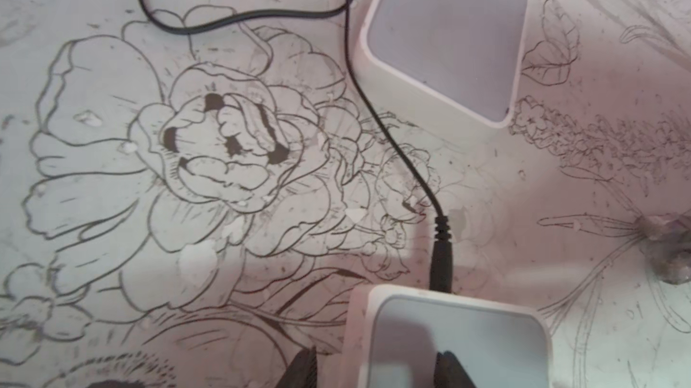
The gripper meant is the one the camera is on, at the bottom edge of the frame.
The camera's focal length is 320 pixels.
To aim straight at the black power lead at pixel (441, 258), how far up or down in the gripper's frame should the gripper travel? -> up: 11 mm
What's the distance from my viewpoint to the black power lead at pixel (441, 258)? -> ~121 mm
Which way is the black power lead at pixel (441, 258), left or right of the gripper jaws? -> right
